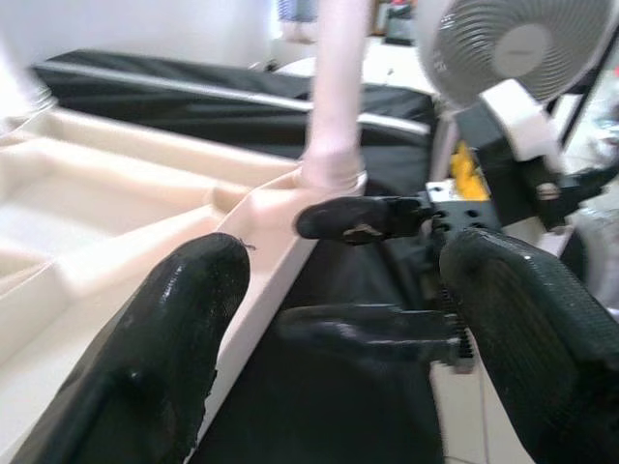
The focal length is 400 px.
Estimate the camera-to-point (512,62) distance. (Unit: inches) 21 inches
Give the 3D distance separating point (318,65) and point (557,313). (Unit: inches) 9 inches
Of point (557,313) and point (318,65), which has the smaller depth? Point (557,313)
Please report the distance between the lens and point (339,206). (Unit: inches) 9 inches
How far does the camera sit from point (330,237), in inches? 9 inches
